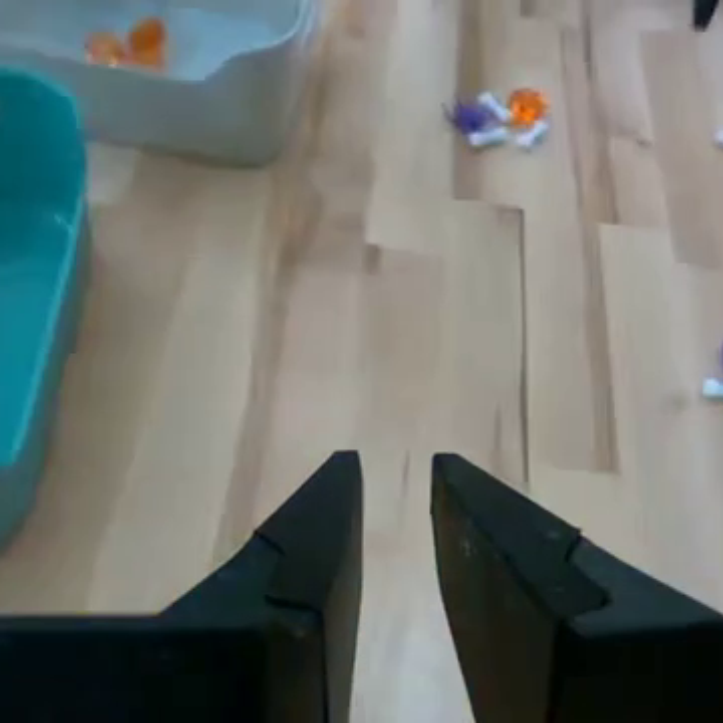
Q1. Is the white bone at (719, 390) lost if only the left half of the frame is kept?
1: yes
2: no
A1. 1

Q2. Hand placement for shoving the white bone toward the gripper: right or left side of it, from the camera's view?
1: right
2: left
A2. 1

